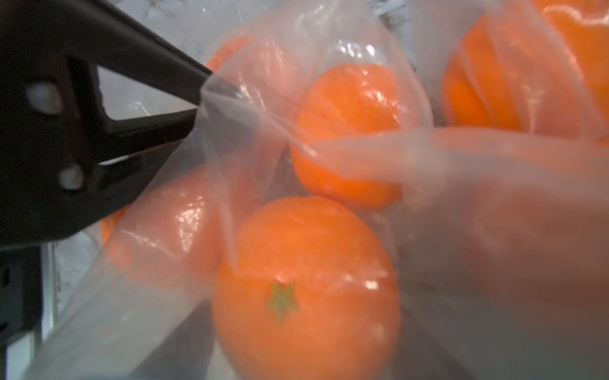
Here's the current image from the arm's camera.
Q: Is pixel (469, 106) nearer the camera than pixel (175, 362) is?
A: no
Q: If you stretched a string from pixel (545, 19) straight to pixel (341, 79), how long would it be in millimeters?
A: 75 mm
Q: Distance, pixel (430, 355) to pixel (175, 362) in millimeters?
A: 78 mm
Q: Can you measure pixel (338, 104) to pixel (469, 106) in millimeters?
A: 65 mm
Q: Depth of pixel (430, 355) from the viewer in millimeters?
A: 64 mm
Q: At what distance from the camera does pixel (519, 66) appear in millimeters?
A: 83 mm
